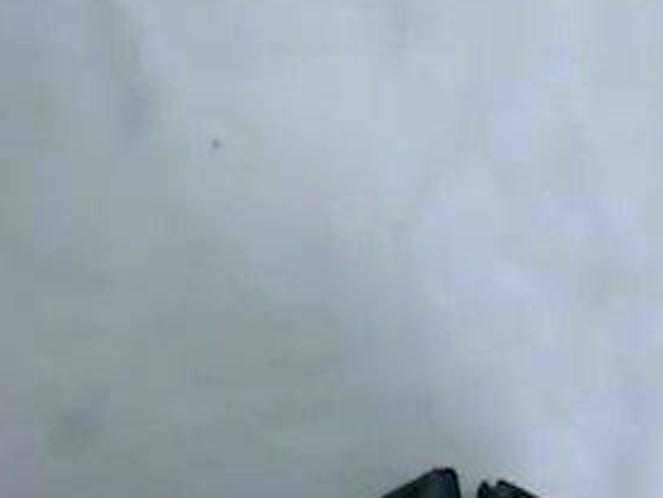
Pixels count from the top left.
> Say the depth of point (640, 439).
0.113 meters.
> how far apart point (640, 439) and point (640, 173)
0.029 meters.
> What distance is point (436, 34) from the camera at?
0.109 meters.
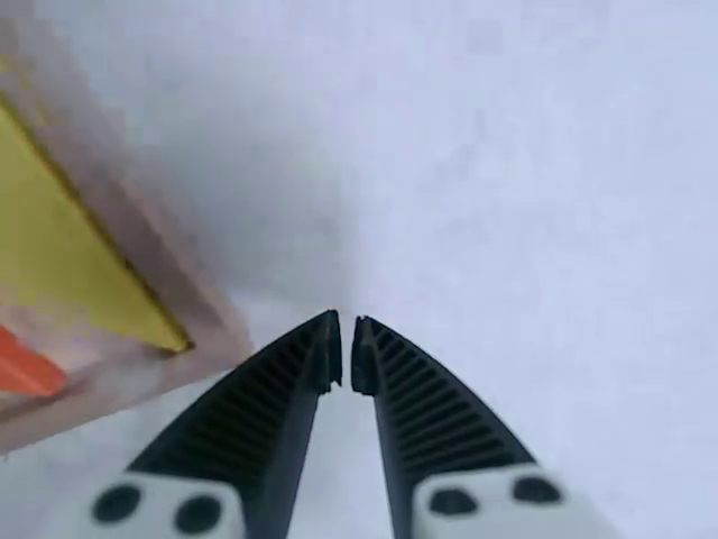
> Say the depth of point (203, 318).
0.124 meters.
> how far apart point (450, 412) and point (315, 221)
0.050 meters.
> What distance is point (616, 175) from the camera at?
0.104 meters.
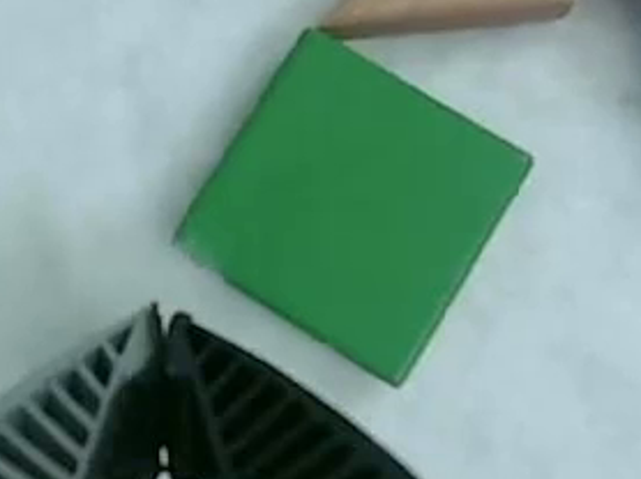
> Say the depth of point (390, 307).
0.128 meters.
> how far apart point (586, 330) and point (390, 307)
0.026 meters.
> What distance is point (390, 222) from the camera at?
0.129 meters.
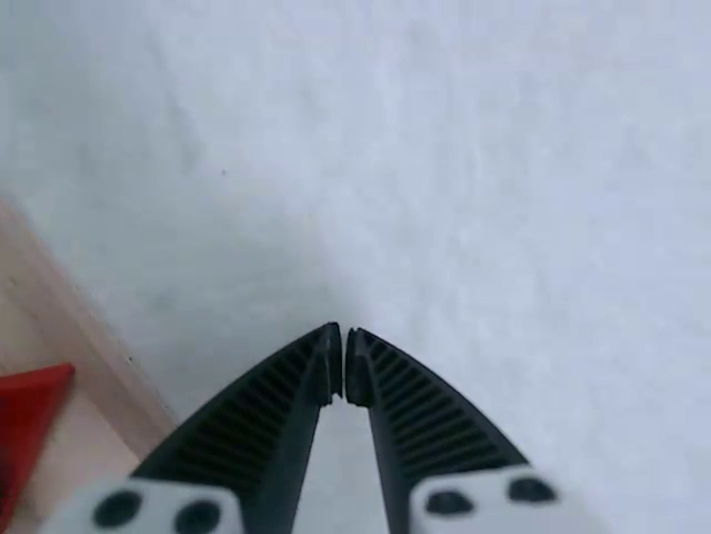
> Say the depth of point (323, 16).
0.101 meters.
> how far apart point (323, 16) and point (257, 348)
0.077 meters.
> What distance is point (257, 348) from the camera at?
0.125 meters.
